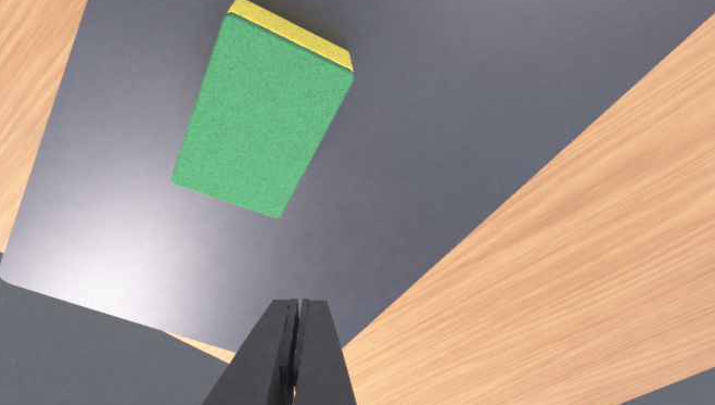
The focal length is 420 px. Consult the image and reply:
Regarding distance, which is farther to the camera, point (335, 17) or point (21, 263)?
point (21, 263)

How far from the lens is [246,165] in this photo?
25.6cm

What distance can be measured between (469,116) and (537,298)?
0.23 meters

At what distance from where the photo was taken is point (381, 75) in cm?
27.1

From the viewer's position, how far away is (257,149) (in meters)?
0.25

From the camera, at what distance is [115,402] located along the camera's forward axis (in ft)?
6.21

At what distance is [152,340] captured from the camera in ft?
5.40

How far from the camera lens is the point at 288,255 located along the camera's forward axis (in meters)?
0.36

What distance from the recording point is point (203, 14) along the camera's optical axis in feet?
0.78

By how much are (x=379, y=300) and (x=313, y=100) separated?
0.777 ft

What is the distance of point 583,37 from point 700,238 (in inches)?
10.10

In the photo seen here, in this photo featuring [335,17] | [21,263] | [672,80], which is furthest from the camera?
[21,263]

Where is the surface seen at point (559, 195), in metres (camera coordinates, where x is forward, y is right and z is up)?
(0.348, 0.167, 0.006)

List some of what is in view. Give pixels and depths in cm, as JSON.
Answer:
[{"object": "sponge", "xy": [260, 110], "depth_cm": 23.5}]

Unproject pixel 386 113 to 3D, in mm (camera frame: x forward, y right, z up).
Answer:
(288, 20, 62)

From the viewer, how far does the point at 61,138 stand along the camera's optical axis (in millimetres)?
277

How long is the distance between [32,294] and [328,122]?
5.504 ft
